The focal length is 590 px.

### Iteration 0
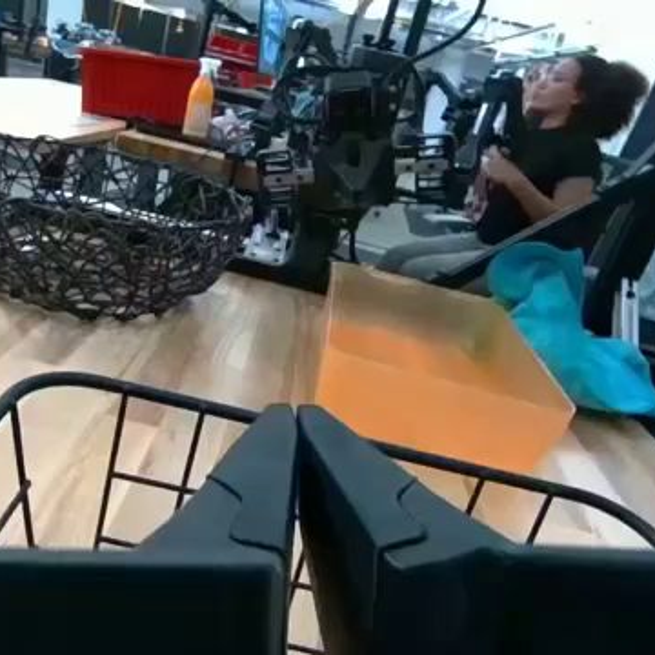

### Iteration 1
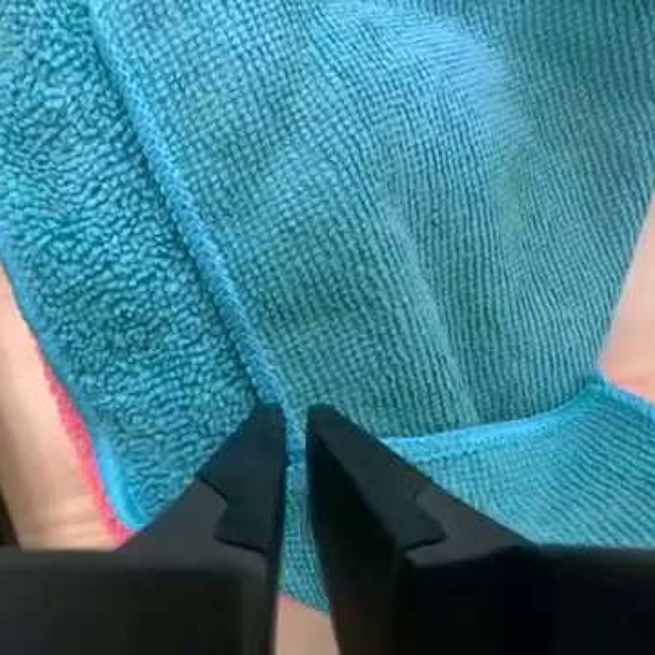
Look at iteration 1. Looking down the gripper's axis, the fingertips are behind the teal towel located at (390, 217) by 1.0 inches.
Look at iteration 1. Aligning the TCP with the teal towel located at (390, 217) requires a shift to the right.
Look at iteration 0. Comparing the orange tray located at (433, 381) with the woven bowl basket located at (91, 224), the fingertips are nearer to the orange tray.
